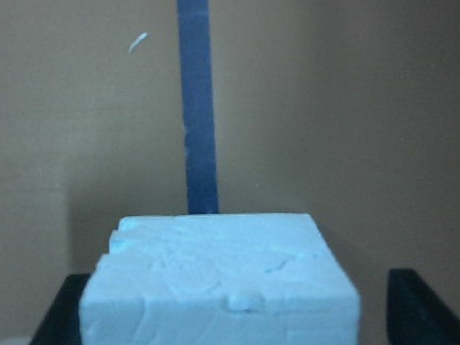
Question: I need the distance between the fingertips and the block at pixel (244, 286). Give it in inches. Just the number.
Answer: 2.3

